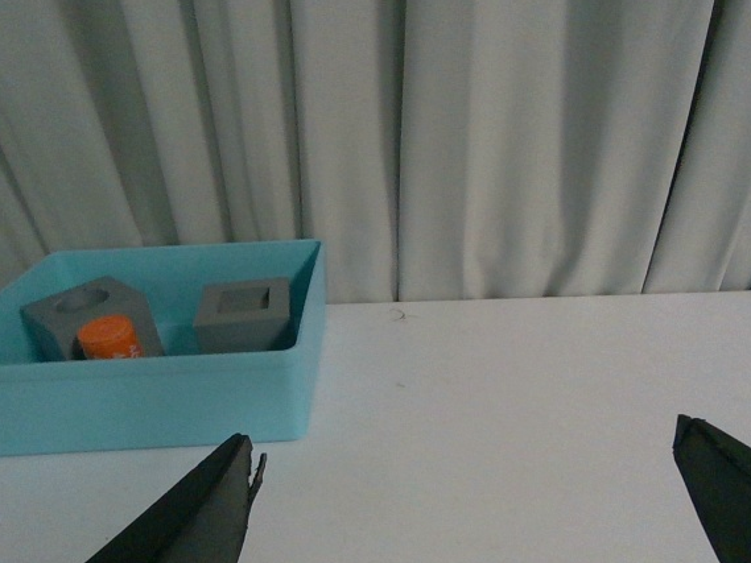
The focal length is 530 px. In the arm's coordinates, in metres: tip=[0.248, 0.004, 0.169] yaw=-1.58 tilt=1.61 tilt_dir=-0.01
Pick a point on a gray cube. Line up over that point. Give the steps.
Gray cube: at (243, 317)
Where the gripper would land: below the image
Gap right in the image: about -0.163 m
Gap up in the image: about 0.364 m
Image right, in the arm's axes = (cos(yaw), sin(yaw)) = (cos(-1.58), sin(-1.58)) = (-0.009, -1.000)
Image up, in the arm's axes = (-sin(yaw), cos(yaw)) = (1.000, -0.009)
Move = gap right * image right + gap up * image up = -0.163 * (-0.009, -1.000) + 0.364 * (1.000, -0.009) = (0.365, 0.160) m
Goal = tip + move = (0.248, 0.004) + (0.365, 0.160) = (0.613, 0.164) m
Length of the move = sqrt(0.365^2 + 0.160^2) = 0.399 m
Already lined up (within 0.02 m)? 0.399 >= 0.02, so no
